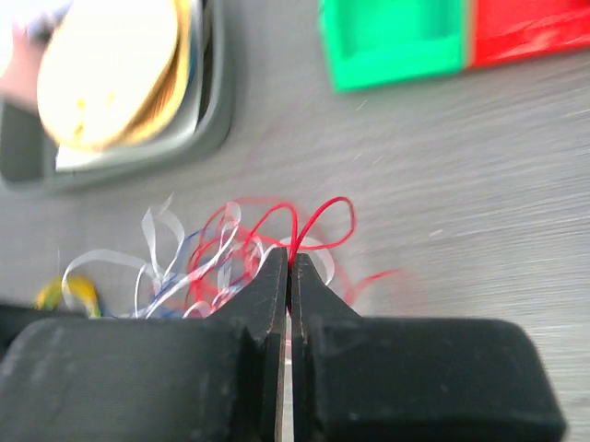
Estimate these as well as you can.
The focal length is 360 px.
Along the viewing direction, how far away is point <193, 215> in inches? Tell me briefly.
About 16.7 in from the camera.

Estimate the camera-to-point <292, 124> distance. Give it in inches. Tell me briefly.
Looks like 15.8 in.

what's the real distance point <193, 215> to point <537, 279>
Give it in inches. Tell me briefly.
13.7 in

